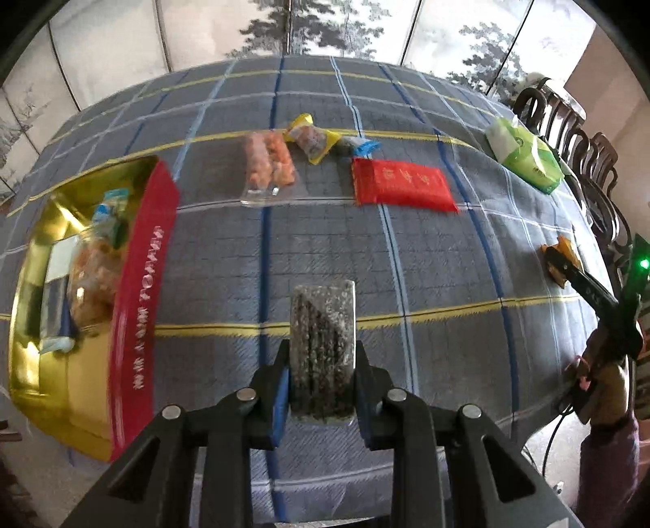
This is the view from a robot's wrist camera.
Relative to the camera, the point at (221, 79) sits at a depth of 309 millimetres.
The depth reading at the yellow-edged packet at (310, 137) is 219 millimetres.
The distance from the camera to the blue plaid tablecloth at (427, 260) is 198 millimetres.
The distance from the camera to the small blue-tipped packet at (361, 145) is 212 millimetres.
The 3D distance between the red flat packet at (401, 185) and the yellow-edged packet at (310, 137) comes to 101 millimetres.
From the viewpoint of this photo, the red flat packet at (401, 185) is 212 millimetres away.
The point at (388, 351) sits 167 millimetres from the camera.
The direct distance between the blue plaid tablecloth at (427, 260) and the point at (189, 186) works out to 231 millimetres.
